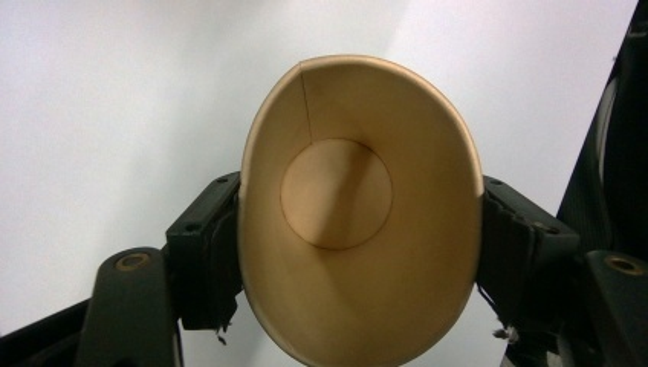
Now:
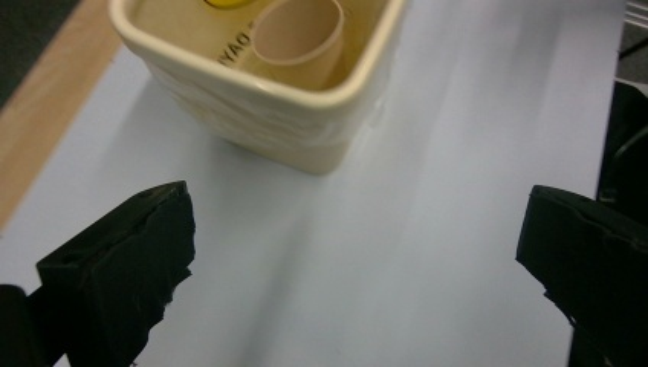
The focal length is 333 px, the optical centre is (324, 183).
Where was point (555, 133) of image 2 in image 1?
out of view
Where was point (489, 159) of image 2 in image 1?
out of view
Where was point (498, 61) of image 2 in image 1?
out of view
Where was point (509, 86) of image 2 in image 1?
out of view
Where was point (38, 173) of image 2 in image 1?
out of view
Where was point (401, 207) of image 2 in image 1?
[382, 30]
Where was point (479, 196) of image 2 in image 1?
[480, 20]
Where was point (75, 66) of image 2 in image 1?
out of view
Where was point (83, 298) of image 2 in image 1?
on the gripper
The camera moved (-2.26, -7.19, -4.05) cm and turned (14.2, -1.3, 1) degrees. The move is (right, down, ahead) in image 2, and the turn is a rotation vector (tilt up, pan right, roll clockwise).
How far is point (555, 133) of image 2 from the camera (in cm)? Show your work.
In image 1: out of view, so can't triangulate
Depth ≈ 32.2 cm
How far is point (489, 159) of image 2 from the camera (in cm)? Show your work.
In image 1: out of view, so can't triangulate
Depth ≈ 31.5 cm
